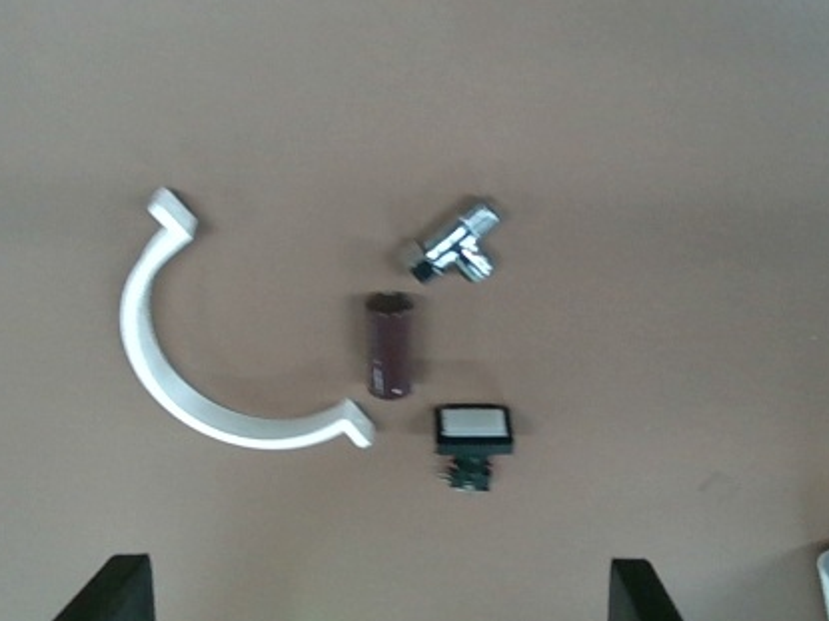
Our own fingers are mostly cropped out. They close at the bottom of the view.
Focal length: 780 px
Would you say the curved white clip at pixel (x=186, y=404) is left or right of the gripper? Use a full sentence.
To grasp the curved white clip at pixel (x=186, y=404), the jaws have to slide left.

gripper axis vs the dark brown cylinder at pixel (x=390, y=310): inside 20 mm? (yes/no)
No

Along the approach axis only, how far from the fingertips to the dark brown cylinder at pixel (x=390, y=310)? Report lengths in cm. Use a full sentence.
In the gripper's forward direction, the gap from the tips to the dark brown cylinder at pixel (x=390, y=310) measures 29.6 cm.

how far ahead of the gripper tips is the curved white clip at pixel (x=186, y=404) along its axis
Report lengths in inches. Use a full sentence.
Along the tool axis, the curved white clip at pixel (x=186, y=404) sits beyond the tool tip by 12.8 in.

